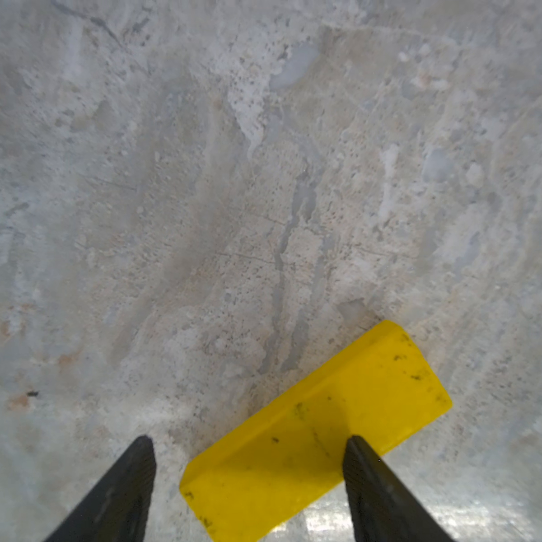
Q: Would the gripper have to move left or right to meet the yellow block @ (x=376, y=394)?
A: Right.
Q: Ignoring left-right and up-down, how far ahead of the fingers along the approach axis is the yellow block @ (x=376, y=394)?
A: 0.3 in.
